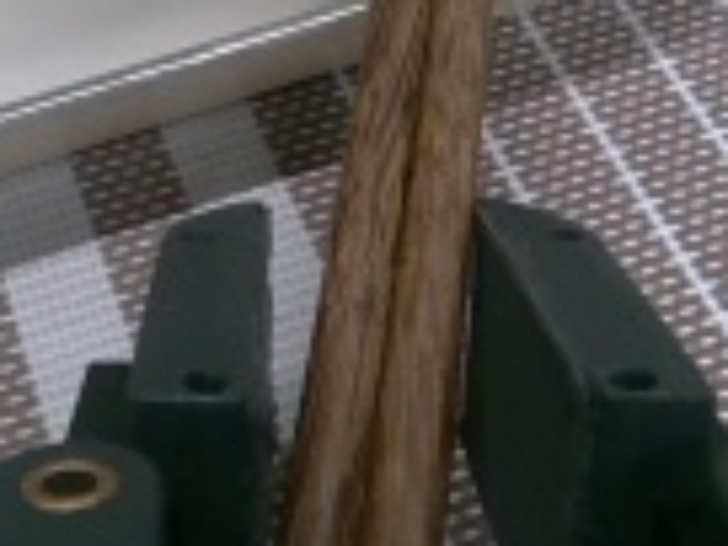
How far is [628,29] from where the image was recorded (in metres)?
0.150

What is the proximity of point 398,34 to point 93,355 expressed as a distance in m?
0.048

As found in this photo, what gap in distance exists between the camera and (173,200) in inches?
5.24

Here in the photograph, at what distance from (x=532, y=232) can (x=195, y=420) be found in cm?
3.2

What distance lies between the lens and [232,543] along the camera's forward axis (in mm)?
76

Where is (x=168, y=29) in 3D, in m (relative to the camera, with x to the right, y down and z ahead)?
(-0.025, -0.031, 0.143)

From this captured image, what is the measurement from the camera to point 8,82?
0.452 ft

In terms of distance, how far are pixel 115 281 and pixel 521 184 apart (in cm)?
4.8

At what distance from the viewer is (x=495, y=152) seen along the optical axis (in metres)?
0.140

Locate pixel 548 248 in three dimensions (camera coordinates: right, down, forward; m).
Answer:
(0.014, -0.002, 0.091)

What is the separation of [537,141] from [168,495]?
79 mm

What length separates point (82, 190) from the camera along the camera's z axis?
133 millimetres

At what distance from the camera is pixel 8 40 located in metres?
0.141

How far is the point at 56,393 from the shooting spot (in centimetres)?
12.0

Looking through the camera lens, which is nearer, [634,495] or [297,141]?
[634,495]

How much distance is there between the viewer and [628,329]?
8.2cm

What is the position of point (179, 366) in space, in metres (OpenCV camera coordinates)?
(-0.013, 0.006, 0.079)

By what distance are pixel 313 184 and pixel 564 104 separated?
33mm
